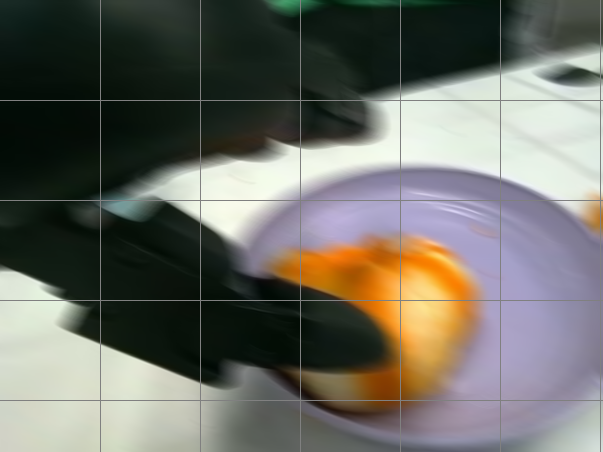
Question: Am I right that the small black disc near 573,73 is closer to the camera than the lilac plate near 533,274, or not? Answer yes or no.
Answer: No

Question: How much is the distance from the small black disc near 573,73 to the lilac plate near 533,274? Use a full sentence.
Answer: The direct distance between the small black disc near 573,73 and the lilac plate near 533,274 works out to 40.2 centimeters.

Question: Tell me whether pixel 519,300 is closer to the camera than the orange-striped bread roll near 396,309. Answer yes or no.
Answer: No

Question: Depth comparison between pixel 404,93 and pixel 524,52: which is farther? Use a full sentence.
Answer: As for pixel 404,93 and pixel 524,52, the farther away is pixel 524,52.

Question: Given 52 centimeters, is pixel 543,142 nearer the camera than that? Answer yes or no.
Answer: Yes

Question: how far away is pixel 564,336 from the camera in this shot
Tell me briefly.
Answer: From the lens, pixel 564,336 is about 16.7 centimeters away.

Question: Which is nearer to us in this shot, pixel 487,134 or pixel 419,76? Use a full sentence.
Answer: In the comparison between pixel 487,134 and pixel 419,76, the closer to the camera is pixel 487,134.

